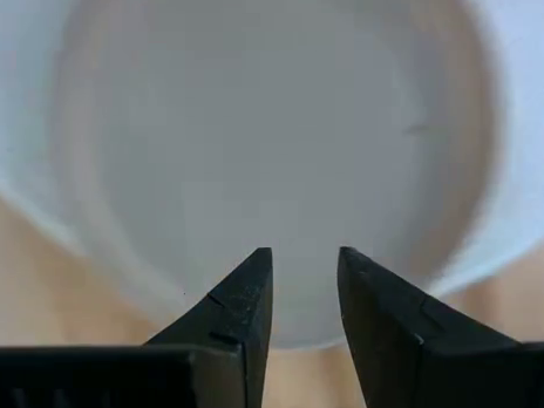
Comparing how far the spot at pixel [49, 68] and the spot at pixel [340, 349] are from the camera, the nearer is the spot at pixel [49, 68].
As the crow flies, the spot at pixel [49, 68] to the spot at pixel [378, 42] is 0.140 m.
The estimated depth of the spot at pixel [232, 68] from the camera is 0.166 m.
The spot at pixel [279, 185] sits 0.179 m from the camera.
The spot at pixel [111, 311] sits 0.189 m from the camera.
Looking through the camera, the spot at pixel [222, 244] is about 0.184 m away.
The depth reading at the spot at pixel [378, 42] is 0.168 m.
